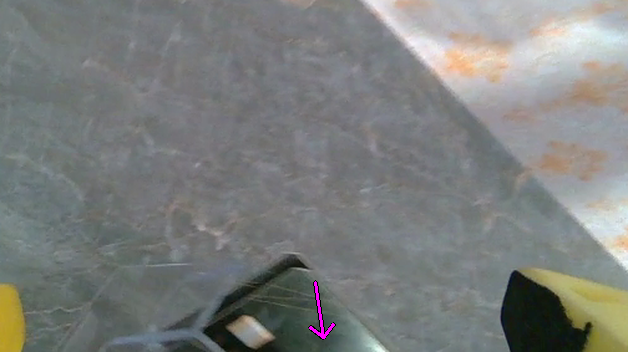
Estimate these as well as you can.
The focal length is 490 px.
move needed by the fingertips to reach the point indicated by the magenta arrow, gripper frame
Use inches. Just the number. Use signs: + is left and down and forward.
(-0.7, 2.0, 1.3)
